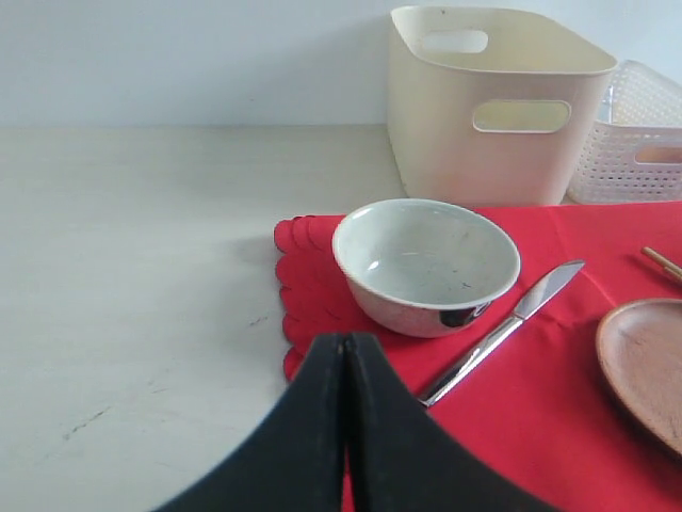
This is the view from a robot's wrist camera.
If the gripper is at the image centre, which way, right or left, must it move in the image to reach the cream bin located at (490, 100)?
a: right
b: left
a: right
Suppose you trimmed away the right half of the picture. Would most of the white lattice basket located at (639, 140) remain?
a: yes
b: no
b: no
